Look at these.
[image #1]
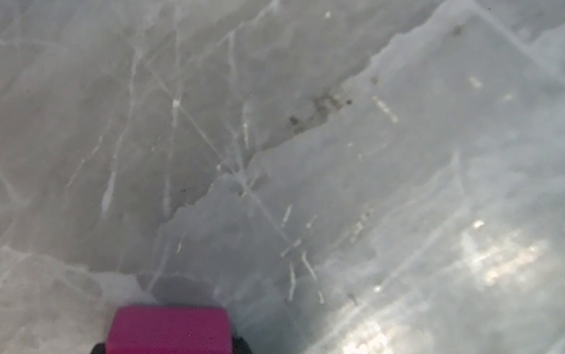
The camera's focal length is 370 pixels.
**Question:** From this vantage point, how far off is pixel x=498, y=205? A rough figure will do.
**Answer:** roughly 4 in

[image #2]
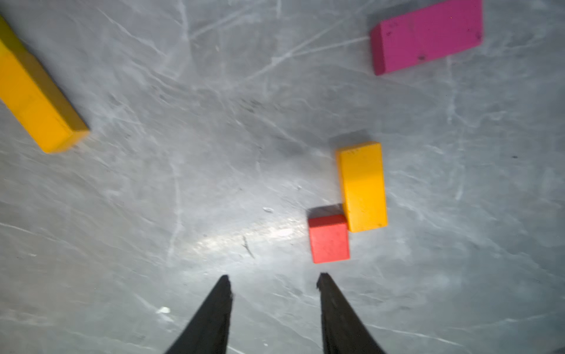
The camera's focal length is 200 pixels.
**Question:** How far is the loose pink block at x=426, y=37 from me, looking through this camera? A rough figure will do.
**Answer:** roughly 5 in

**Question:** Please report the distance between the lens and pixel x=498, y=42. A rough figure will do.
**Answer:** roughly 5 in

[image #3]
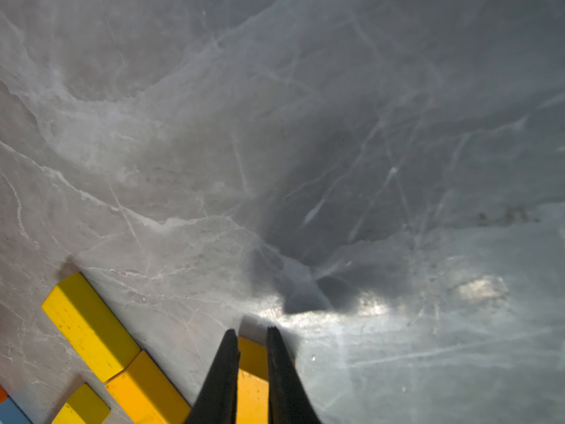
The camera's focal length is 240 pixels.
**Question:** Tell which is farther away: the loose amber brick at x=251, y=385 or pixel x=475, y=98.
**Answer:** the loose amber brick at x=251, y=385

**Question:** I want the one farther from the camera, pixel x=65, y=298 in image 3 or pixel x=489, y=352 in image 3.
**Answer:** pixel x=65, y=298 in image 3

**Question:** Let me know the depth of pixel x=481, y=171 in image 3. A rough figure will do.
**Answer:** roughly 3 in

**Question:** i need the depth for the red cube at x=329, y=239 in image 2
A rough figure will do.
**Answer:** roughly 6 in

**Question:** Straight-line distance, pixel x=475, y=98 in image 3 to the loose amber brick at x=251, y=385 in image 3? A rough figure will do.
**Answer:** roughly 5 in

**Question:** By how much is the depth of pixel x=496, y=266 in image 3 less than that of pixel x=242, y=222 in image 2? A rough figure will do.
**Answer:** 3 in

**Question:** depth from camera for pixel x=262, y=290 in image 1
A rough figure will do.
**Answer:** roughly 4 in

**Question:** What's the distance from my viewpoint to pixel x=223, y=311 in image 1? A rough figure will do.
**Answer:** roughly 4 in

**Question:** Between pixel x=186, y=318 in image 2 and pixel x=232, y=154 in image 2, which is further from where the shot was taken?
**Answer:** pixel x=186, y=318 in image 2

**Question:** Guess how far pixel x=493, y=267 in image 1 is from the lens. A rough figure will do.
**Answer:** roughly 4 in

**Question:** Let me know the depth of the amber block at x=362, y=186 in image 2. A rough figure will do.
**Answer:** roughly 6 in

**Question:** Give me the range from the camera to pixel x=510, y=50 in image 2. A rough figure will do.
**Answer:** roughly 5 in

